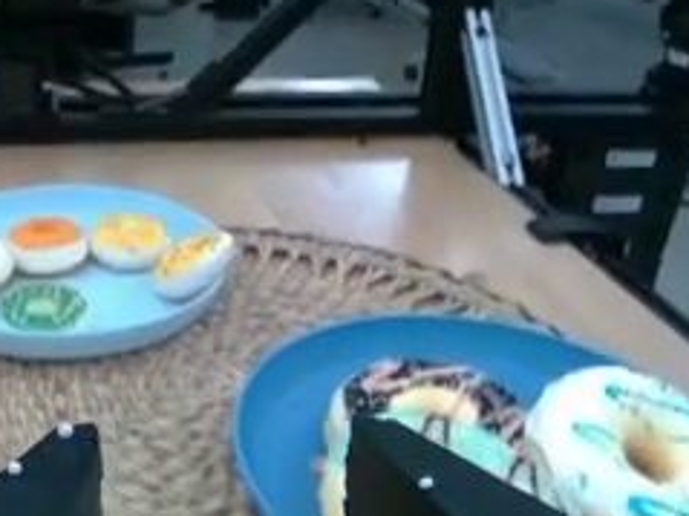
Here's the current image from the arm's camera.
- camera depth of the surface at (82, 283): 503 millimeters
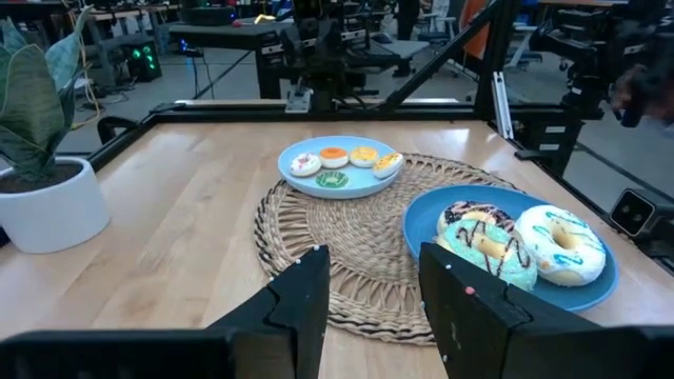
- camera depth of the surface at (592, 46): 690 millimeters
